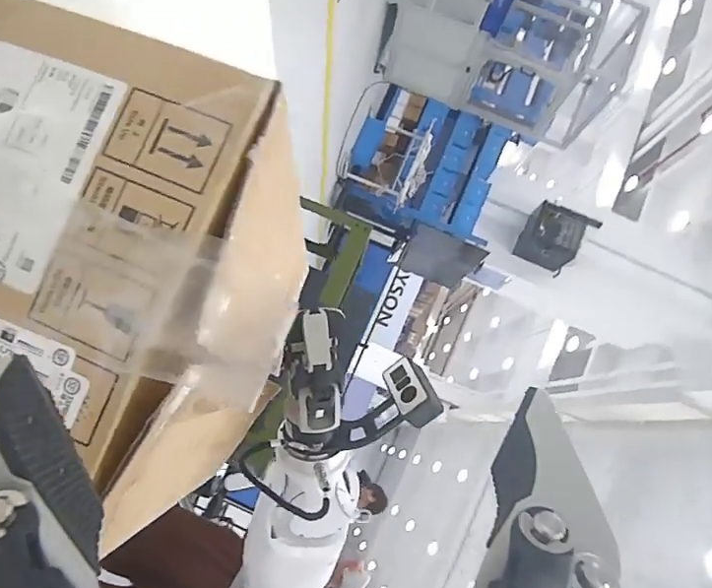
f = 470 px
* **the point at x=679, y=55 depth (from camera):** 586.6 centimetres.
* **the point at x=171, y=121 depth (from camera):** 19.9 centimetres.
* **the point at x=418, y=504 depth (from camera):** 650.1 centimetres.
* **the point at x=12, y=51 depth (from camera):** 20.3 centimetres.
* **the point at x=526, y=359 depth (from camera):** 641.0 centimetres.
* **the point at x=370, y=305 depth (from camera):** 166.5 centimetres.
